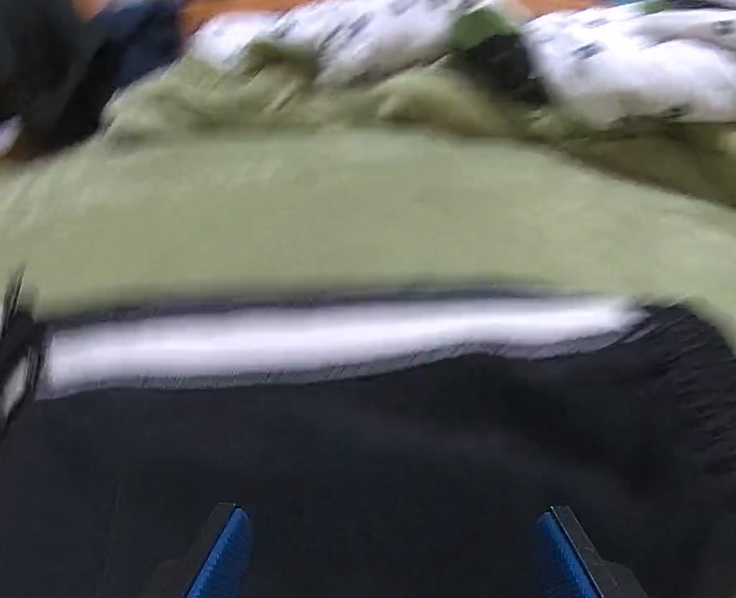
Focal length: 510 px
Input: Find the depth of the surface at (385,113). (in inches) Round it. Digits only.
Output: 29
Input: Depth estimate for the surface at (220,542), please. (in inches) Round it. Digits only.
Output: 4
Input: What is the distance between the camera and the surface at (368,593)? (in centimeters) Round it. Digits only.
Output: 16
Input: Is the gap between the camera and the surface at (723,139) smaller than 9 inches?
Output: nope
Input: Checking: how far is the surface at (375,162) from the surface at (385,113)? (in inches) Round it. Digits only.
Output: 6
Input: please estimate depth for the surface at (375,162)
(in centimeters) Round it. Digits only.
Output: 61
